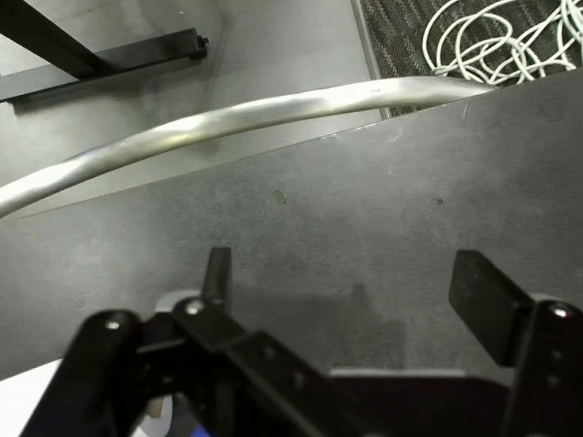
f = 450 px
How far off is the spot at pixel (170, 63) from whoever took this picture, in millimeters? 1136 mm
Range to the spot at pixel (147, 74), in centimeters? 117.1 cm
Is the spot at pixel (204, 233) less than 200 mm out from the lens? no
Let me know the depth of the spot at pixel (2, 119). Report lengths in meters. 1.198 m
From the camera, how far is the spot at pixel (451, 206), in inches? 11.5 in
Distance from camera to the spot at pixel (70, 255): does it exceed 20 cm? yes
